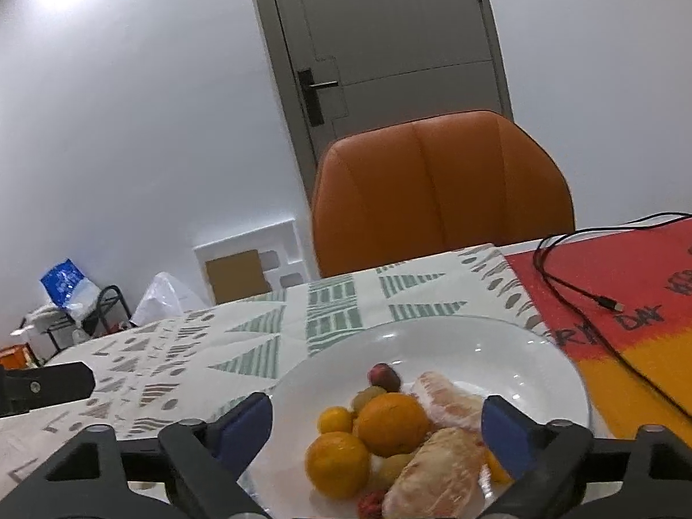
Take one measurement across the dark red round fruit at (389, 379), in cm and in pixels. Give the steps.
Physical span ≈ 2.5 cm
Edge pixels: (369, 370), (401, 384)
Apparent span = √((401 − 369)² + (384 − 370)²) = 35 px
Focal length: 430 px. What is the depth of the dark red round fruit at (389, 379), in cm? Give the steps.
Distance from the camera = focal length × physical span / apparent span = 430 × 2.5 / 35 = 30.7 cm
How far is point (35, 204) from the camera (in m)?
1.586
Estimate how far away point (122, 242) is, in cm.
170.9
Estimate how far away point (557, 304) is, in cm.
38.5
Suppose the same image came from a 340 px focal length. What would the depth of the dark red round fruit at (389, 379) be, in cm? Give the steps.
Distance from the camera = focal length × physical span / apparent span = 340 × 2.5 / 35 = 24.3 cm
